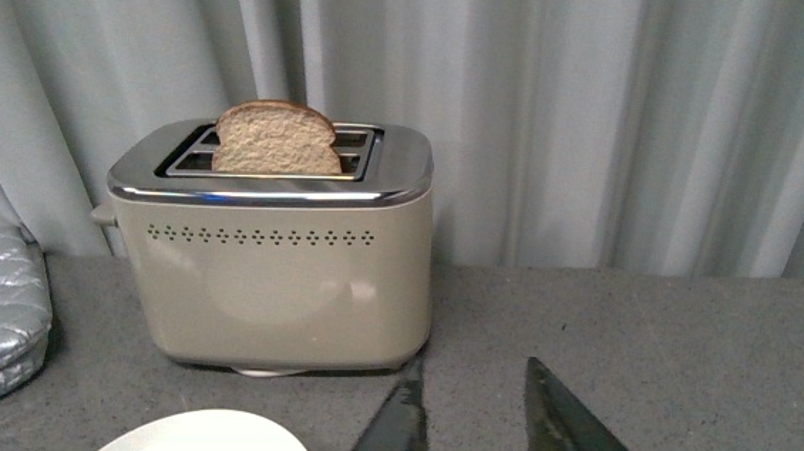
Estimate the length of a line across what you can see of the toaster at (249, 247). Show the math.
Physical size ≈ 23.4 cm
Edge pixels: (125, 245), (429, 250)
Size in pixels = sqrt((429 - 125)^2 + (250 - 245)^2) = 304 px
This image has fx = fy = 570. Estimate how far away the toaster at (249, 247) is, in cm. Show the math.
Distance from the camera = focal length * physical size / size in pixels = 570 * 23.4 / 304 = 43.9 cm
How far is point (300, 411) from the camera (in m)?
0.462
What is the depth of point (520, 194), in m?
0.653
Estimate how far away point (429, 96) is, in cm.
59.0
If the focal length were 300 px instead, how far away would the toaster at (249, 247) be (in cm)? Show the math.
Distance from the camera = focal length * physical size / size in pixels = 300 * 23.4 / 304 = 23.1 cm
